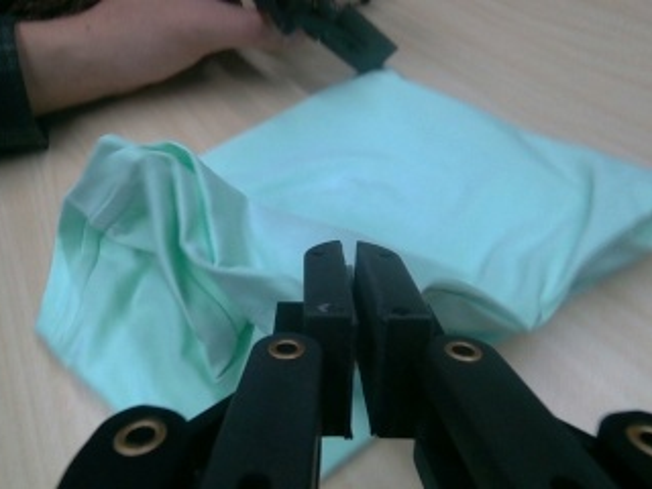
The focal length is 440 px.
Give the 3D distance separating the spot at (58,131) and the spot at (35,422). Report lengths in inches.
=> 7.1 in
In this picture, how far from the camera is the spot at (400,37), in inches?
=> 11.1 in
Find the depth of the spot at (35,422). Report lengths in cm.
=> 15.3 cm
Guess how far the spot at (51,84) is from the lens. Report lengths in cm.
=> 24.5 cm
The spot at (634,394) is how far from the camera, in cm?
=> 14.4 cm
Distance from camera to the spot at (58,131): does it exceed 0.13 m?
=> yep
